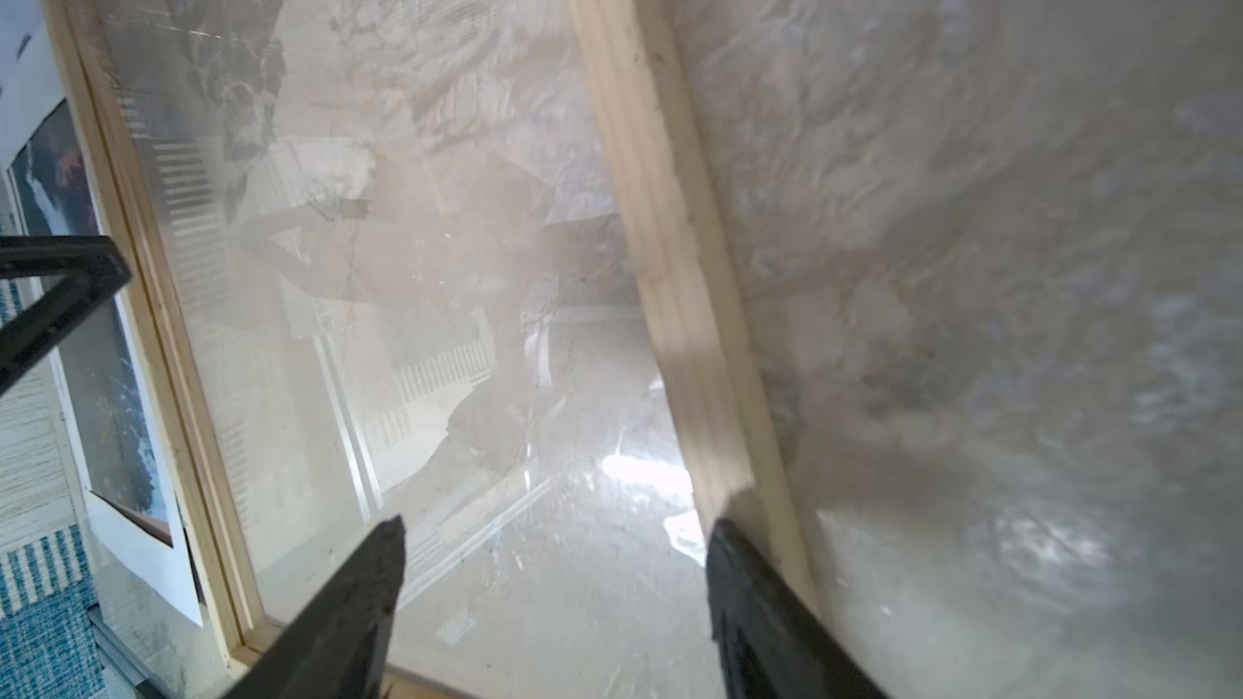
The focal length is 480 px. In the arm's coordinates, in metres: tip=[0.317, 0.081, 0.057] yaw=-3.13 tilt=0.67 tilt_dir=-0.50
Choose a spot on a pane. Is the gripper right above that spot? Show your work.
Pane: pixel (357, 103)
Spot straight below the gripper: (635, 464)
Gap right in the image ≈ -0.105 m
Gap up in the image ≈ 0.096 m
Image right, in the arm's axes = (cos(yaw), sin(yaw)) = (cos(-3.13), sin(-3.13)) = (-1.000, -0.012)
Image up, in the arm's axes = (-sin(yaw), cos(yaw)) = (0.012, -1.000)
Move = gap right * image right + gap up * image up = -0.105 * (-1.000, -0.012) + 0.096 * (0.012, -1.000) = (0.106, -0.095) m
Target = tip + move = (0.317, 0.081) + (0.106, -0.095) = (0.423, -0.014) m
Length of the move = sqrt(0.106^2 + (-0.095)^2) = 0.142 m
Lined up (within 0.02 m)? 0.142 >= 0.02, so no
